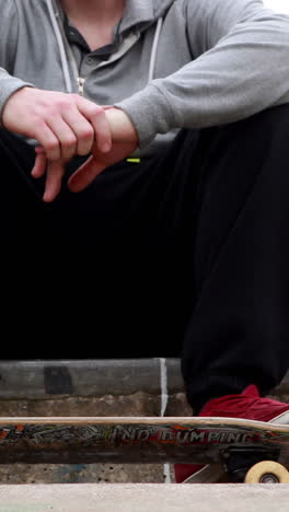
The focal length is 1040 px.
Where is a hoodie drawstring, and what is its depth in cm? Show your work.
Position in the image: (154, 48)
Edge pixels: (149, 81), (160, 18)
Apparent span = √((160 - 149)² + (81 - 18)²) = 64 px
True span ≈ 10.4 cm
Distance = focal length · true span / apparent span = 1040 · 10.4 / 64 = 169.0 cm
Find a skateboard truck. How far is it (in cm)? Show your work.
Position in the image: (246, 460)
Edge pixels: (224, 467), (279, 449)
Apparent span = √((279 - 224)² + (467 - 449)²) = 58 px
True span ≈ 6.8 cm
Distance = focal length · true span / apparent span = 1040 · 6.8 / 58 = 121.9 cm
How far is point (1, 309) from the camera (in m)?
1.58
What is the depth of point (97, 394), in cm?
162.0
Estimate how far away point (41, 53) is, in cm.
166.6
